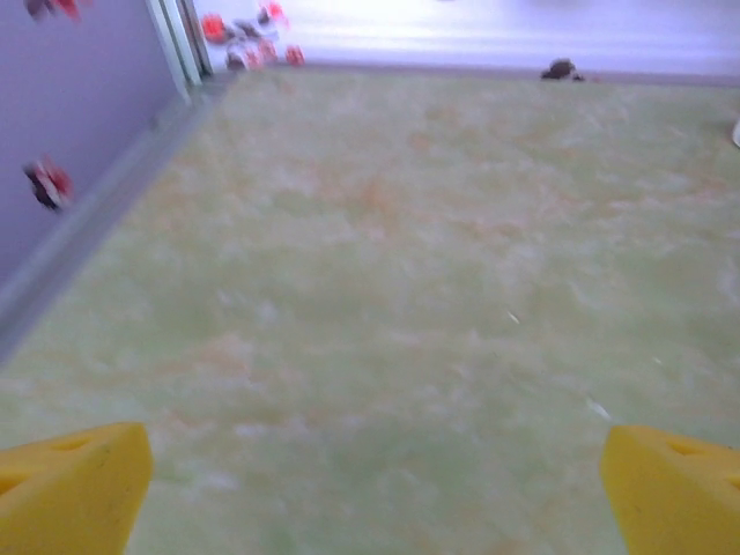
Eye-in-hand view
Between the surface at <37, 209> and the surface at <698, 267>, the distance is 48 cm.
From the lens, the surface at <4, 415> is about 22 cm away.
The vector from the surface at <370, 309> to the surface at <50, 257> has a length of 25 cm.
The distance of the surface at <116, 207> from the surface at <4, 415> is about 18 cm.
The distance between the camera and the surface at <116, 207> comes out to 35 cm.
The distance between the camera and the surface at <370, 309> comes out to 26 cm.
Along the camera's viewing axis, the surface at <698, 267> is 27 cm out.
